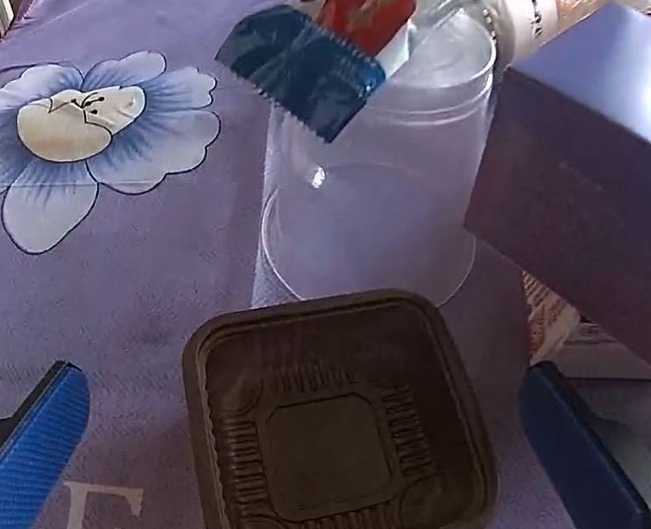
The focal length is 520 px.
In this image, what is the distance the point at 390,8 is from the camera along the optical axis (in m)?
0.103

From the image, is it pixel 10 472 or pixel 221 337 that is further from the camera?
pixel 221 337

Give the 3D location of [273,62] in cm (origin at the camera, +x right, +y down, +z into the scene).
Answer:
(-1.1, -4.5, 10.9)

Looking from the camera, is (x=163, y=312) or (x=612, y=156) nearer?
(x=612, y=156)

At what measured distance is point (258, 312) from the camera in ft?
0.422

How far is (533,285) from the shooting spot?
171 millimetres

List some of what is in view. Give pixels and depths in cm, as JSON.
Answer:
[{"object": "desk", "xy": [105, 304], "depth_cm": 17.2}, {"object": "brown tray", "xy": [338, 437], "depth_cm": 14.7}]

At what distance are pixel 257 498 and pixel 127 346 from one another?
0.068 metres

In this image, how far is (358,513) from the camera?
0.134m

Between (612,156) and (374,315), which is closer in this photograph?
(612,156)

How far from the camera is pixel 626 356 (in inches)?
5.68

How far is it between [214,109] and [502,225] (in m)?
0.156

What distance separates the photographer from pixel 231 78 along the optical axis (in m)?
0.250

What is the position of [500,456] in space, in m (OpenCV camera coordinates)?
(0.053, 0.059, 0.145)

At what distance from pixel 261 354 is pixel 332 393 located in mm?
29

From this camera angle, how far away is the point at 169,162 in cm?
21.3

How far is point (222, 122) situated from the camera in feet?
0.748

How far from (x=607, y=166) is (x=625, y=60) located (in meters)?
0.034
